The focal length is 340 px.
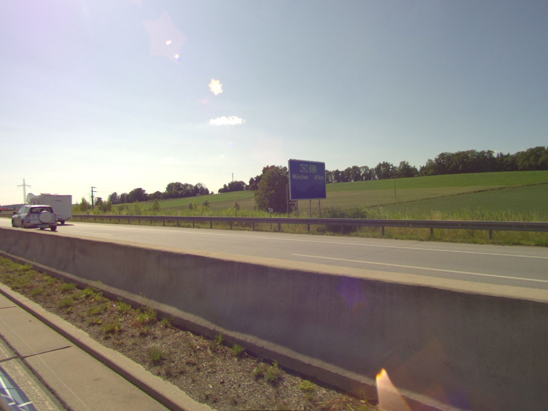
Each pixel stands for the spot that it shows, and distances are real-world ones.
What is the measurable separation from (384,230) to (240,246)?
22.1ft

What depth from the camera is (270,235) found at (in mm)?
16931

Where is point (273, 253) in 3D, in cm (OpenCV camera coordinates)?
(-2, 138, 1016)

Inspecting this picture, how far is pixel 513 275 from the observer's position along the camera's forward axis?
6599 mm

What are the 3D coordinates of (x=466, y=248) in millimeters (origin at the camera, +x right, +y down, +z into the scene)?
(5986, 1300, 10748)

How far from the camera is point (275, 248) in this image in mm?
11420

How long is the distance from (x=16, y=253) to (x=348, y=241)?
1100cm

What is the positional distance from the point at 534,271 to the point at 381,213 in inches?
523

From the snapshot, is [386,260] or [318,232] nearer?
[386,260]

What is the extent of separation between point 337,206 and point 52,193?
28205 millimetres

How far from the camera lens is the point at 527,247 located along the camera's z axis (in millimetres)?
11046

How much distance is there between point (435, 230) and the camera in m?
15.2

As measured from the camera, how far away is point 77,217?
62.4 ft

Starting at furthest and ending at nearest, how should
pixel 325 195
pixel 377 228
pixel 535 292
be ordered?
pixel 325 195, pixel 377 228, pixel 535 292

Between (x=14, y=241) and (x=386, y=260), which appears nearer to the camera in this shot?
(x=386, y=260)

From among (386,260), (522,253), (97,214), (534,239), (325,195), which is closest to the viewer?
(386,260)

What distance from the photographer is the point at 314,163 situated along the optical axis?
22.2 meters

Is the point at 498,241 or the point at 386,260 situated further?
the point at 498,241

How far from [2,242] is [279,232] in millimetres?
11916

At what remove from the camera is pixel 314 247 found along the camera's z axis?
11413 mm

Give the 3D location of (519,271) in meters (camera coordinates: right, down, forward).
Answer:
(4.96, 1.29, 6.99)

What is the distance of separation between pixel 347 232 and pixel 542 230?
8.26 meters

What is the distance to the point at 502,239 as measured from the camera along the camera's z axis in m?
13.4
